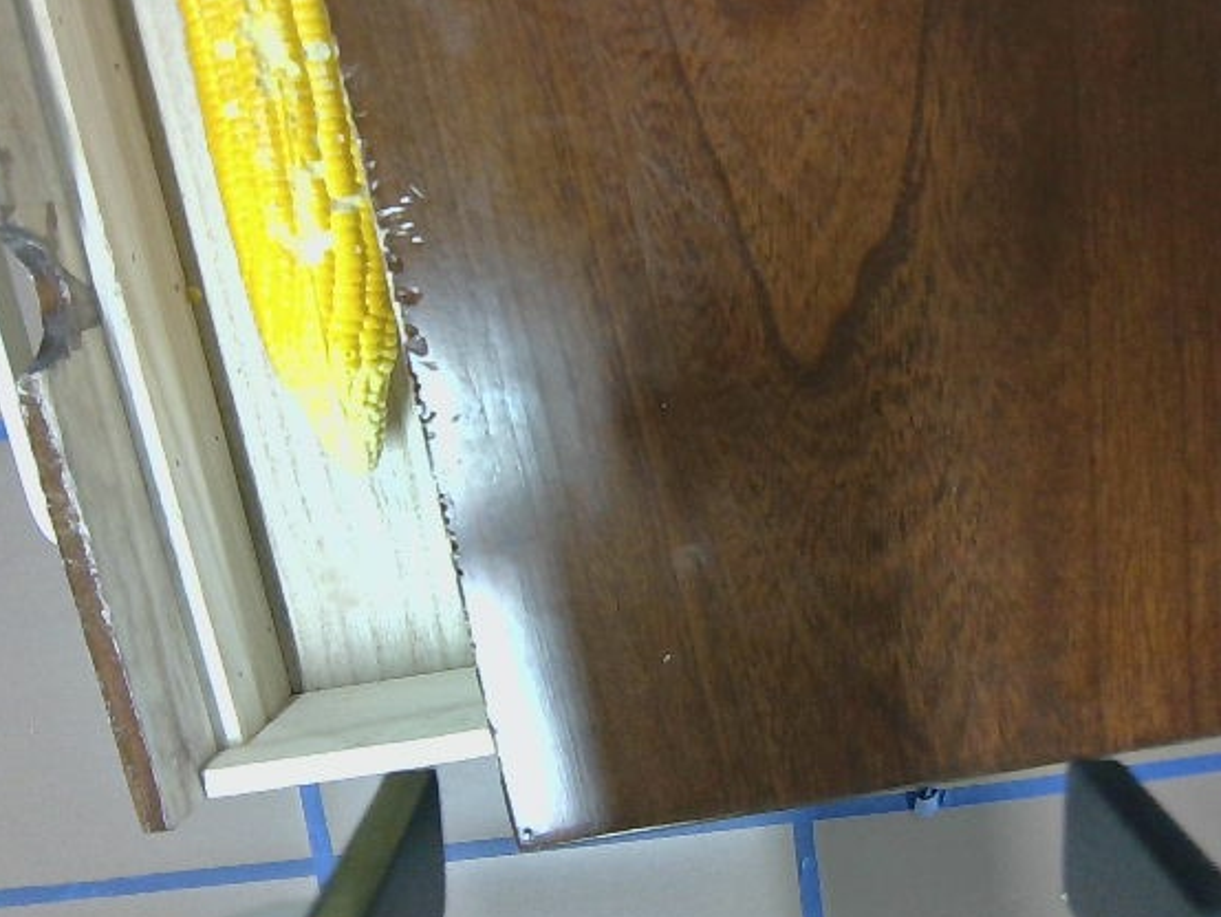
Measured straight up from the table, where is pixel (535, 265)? Roughly 0.0 centimeters
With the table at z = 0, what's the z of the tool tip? Roughly 10.8 centimeters
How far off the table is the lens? Roughly 25.6 centimeters
